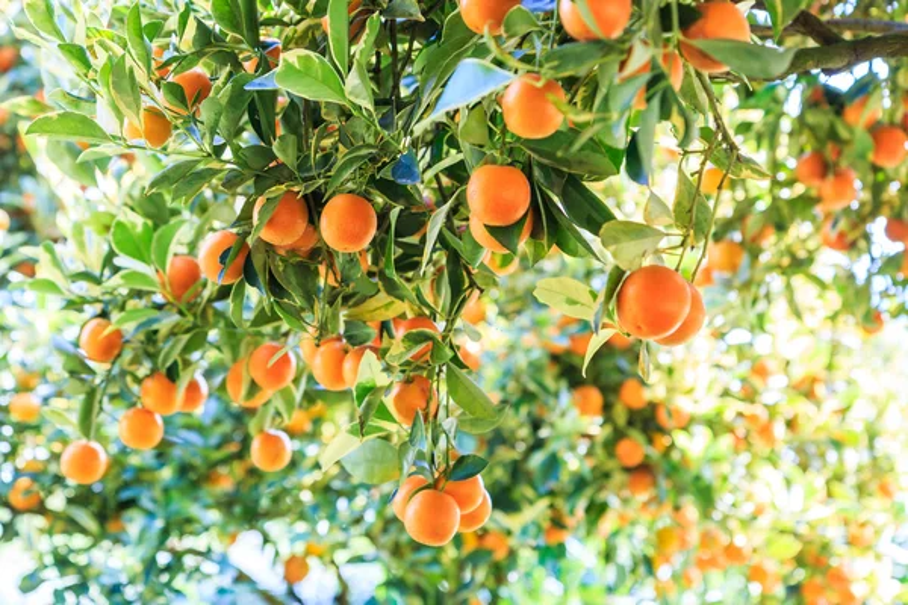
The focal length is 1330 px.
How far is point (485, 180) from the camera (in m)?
1.190
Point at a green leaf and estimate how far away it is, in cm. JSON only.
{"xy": [748, 56], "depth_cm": 99.7}
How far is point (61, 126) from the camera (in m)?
1.355
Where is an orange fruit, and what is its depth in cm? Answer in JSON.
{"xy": [653, 303], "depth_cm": 114.9}
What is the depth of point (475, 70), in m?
1.039
